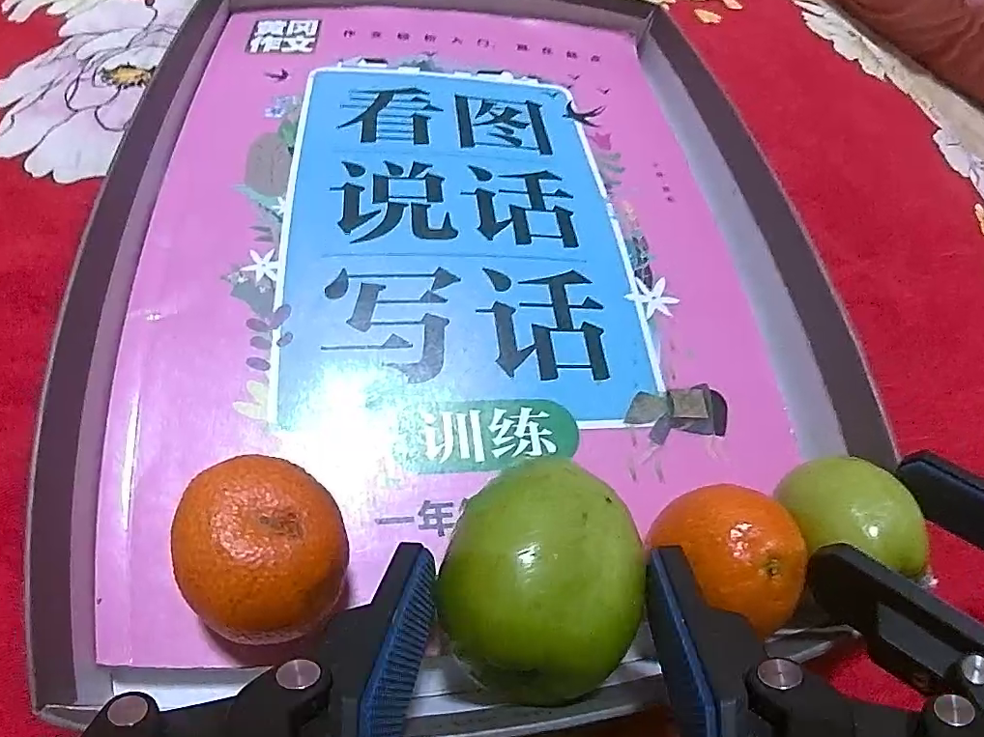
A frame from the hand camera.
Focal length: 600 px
Q1. relative to the shallow purple-grey box at (75, 365), is the pink book at (462, 230) left or right in the picture?
A1. right

Q2. Given that the shallow purple-grey box at (75, 365) won't move, must the larger green apple at (544, 607) go left or right to reach it?
A2. left

Q3. In the photo, compared with the larger green apple at (544, 607), is the shallow purple-grey box at (75, 365) down or up?
A3. up

Q4. The shallow purple-grey box at (75, 365) is fixed in place. Closer to the camera or farther from it: which way does the pink book at (462, 230) have to go to reach it?
A4. closer

Q5. The pink book at (462, 230) won't move. To reach it, does the shallow purple-grey box at (75, 365) go up or down in the image?
A5. up

Q6. Would you say the larger green apple at (544, 607) is narrower than 7.1 centimeters? Write 1 for yes and 0 for no.
A6. 1

Q7. For the pink book at (462, 230) to reach the larger green apple at (544, 607), which depth direction relative to the camera is needed: farther or closer?
A7. closer

